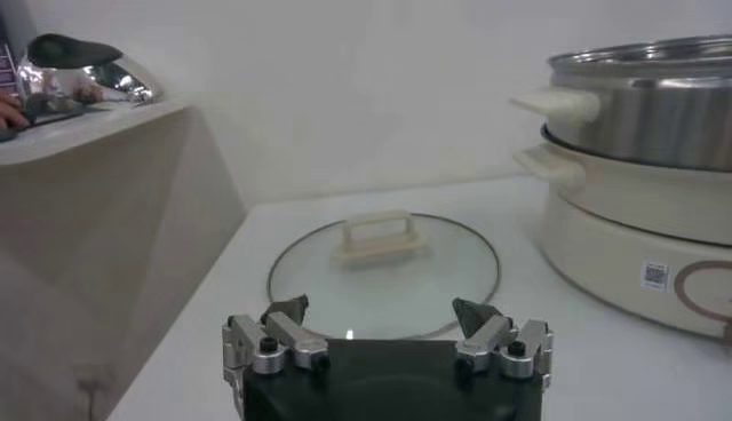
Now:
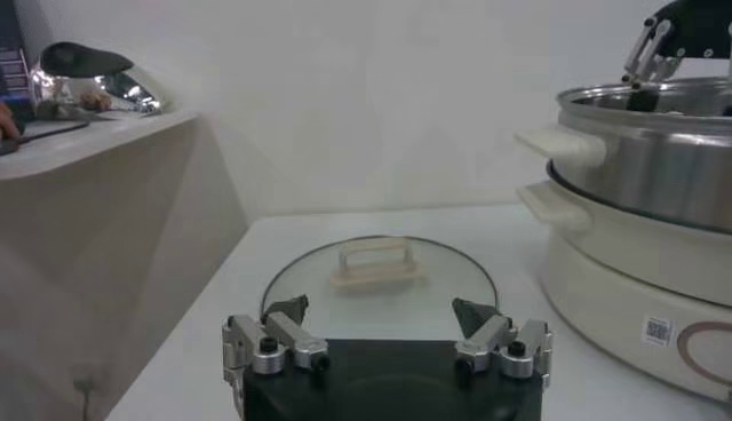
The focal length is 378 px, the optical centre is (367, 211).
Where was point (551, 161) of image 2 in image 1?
[545, 125]
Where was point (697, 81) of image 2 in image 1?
[680, 42]
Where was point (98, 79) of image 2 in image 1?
[88, 70]
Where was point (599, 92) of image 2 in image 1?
[589, 56]
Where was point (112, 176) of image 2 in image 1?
[106, 171]
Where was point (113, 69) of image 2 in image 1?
[102, 58]
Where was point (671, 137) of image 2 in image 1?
[663, 84]
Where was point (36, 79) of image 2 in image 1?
[23, 75]
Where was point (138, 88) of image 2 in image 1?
[130, 78]
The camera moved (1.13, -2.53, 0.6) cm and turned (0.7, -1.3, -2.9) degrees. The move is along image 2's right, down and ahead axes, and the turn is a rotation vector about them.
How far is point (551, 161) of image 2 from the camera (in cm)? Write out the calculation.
Match in image 1: (545, 125)
Lens distortion: small
Without the rotation = (545, 125) rotated by (-0.7, 1.3, 2.9) degrees = (559, 138)
Parallax in y = 138 - 161 = -23 px
Pixels from centre = 138 - 211 = -73 px
Depth = (focal length * move down - pixels from centre * move ahead) / parallax = (378 * (-2.53) - (-73) * 0.6) / (-23) = (-956.34 - (-43.8)) / (-23) = -912.54 / (-23) = 39.7 cm
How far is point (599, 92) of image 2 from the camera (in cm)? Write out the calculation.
Match in image 1: (589, 56)
Lens distortion: small
Without the rotation = (589, 56) rotated by (-0.7, 1.3, 2.9) degrees = (607, 71)
Parallax in y = 71 - 92 = -21 px
Pixels from centre = 71 - 211 = -140 px
Depth = (focal length * move down - pixels from centre * move ahead) / parallax = (378 * (-2.53) - (-140) * 0.6) / (-21) = (-956.34 - (-84)) / (-21) = -872.34 / (-21) = 41.5 cm
